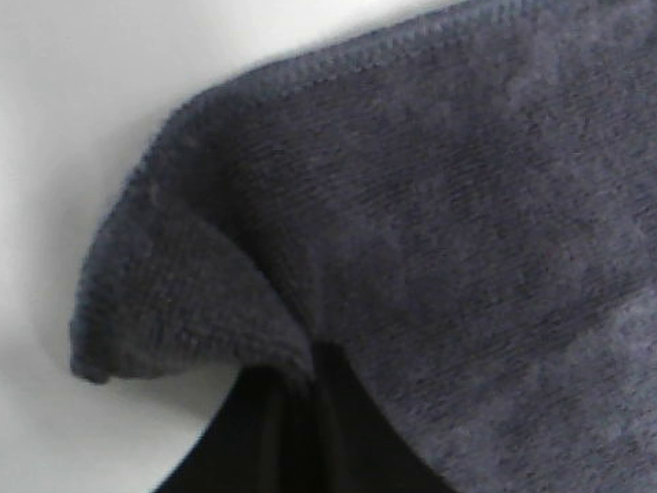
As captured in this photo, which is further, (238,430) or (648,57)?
(648,57)

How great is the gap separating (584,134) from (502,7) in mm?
31

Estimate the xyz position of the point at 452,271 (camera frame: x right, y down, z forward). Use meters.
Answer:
(0.024, 0.005, 0.134)

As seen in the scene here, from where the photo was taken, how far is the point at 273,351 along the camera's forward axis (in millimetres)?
110

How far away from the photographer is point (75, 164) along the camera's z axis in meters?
0.11

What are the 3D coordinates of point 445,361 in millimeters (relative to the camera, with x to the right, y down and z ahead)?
(23, 22, 135)

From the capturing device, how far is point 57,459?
11.8 centimetres

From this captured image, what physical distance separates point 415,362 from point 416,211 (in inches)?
1.14

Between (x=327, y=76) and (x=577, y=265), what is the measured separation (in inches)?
2.60

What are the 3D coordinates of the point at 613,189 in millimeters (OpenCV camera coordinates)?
(59, -12, 145)

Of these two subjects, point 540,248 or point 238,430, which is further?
point 540,248

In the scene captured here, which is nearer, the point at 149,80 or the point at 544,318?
the point at 149,80

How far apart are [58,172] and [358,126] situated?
53 mm

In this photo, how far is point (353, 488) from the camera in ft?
0.25

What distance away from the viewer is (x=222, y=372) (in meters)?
0.12

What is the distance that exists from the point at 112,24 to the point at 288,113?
0.03 m

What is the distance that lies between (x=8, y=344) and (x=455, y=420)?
0.08 m

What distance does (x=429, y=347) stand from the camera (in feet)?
0.44

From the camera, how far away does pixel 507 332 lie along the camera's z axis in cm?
14.0

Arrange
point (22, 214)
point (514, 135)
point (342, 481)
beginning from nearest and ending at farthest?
point (342, 481)
point (22, 214)
point (514, 135)

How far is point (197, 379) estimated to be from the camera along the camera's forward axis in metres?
0.12

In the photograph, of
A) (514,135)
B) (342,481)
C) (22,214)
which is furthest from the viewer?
(514,135)

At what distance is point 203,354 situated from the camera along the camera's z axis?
113mm
